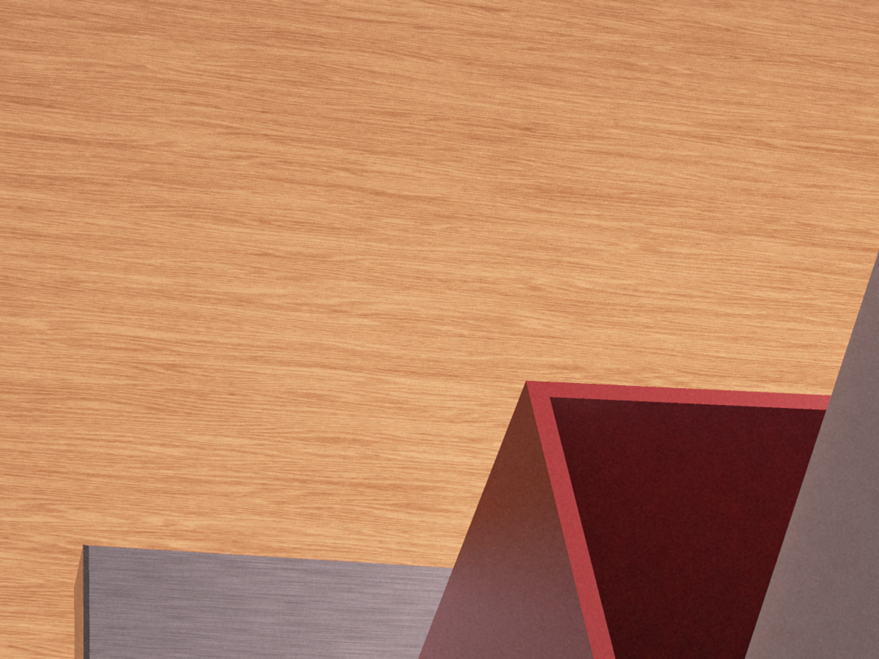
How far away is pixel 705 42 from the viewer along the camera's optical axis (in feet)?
9.17

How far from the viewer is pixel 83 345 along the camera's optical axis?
220.4 centimetres

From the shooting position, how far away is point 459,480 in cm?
219.8

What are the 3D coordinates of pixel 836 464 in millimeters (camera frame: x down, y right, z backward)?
(15, 43, -251)

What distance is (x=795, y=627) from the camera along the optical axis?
261 millimetres

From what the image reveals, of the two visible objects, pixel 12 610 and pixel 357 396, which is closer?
pixel 12 610

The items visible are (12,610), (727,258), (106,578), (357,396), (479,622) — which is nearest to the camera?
(479,622)

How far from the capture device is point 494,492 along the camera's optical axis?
755 millimetres

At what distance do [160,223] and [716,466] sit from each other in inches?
64.24

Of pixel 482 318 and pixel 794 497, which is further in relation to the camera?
pixel 482 318

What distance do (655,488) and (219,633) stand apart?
0.18m

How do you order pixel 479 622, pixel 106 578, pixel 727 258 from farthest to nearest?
pixel 727 258 → pixel 106 578 → pixel 479 622

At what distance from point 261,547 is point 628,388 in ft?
4.51

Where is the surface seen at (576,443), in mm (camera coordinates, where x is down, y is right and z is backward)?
(37, 44, -746)

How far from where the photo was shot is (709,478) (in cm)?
77.0

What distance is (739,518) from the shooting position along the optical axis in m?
0.79

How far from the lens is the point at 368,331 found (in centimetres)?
231.0

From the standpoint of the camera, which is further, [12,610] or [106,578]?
[12,610]

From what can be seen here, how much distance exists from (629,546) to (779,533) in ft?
0.17

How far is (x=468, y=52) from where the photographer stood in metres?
2.67

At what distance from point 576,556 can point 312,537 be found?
143.7 centimetres

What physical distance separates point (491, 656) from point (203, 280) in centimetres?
158.4

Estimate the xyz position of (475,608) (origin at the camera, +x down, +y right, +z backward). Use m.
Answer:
(0.093, 0.012, -0.768)
